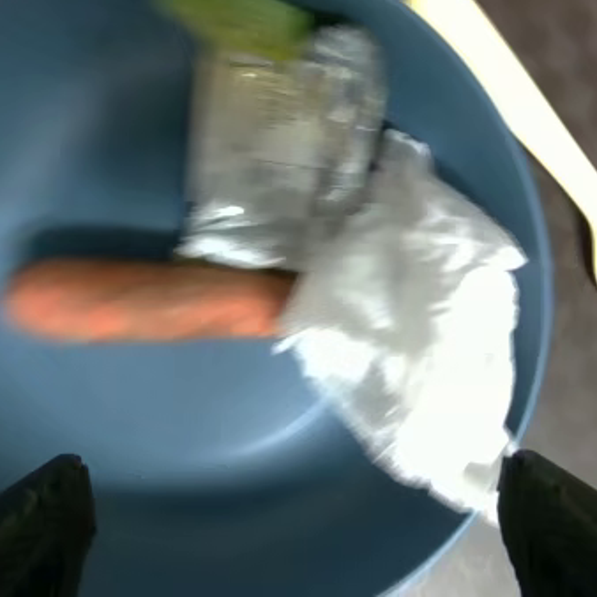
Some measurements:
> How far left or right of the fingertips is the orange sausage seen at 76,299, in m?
0.064 to the left
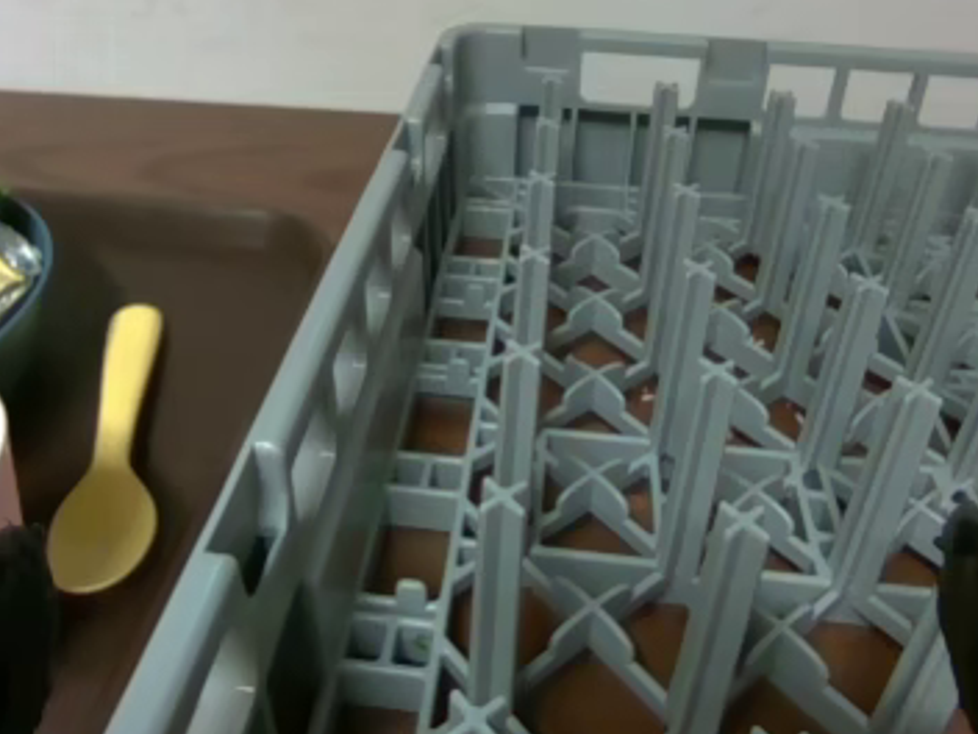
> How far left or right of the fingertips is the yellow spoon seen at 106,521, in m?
0.122 to the left
